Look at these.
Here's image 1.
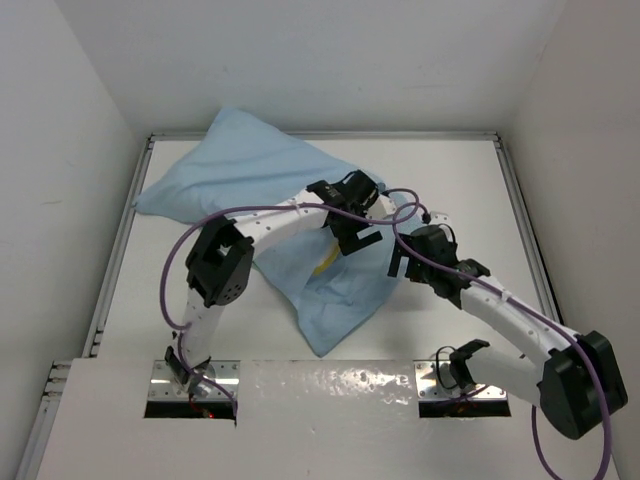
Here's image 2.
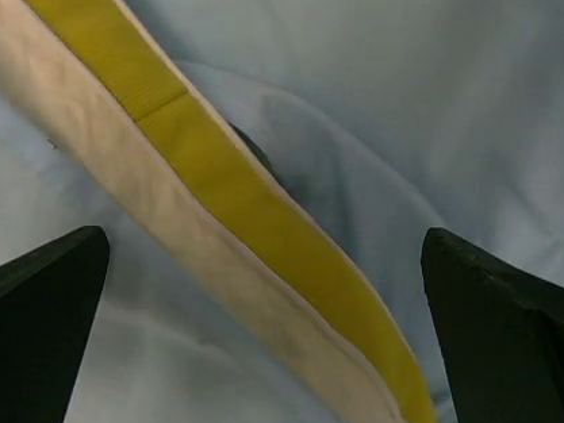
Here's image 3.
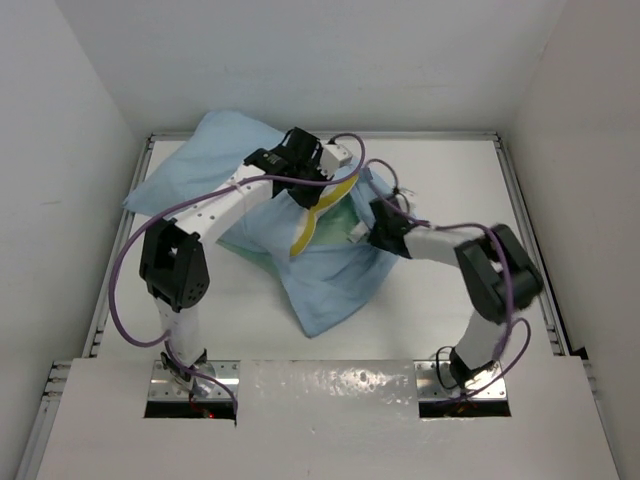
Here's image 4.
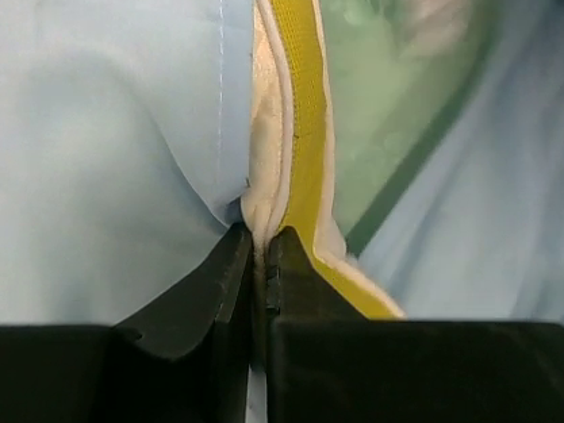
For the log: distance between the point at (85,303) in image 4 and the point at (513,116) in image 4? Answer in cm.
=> 22.7 centimetres.
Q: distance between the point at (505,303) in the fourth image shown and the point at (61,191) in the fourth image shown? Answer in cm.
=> 23.5 centimetres.
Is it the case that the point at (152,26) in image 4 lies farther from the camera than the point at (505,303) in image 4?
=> No.
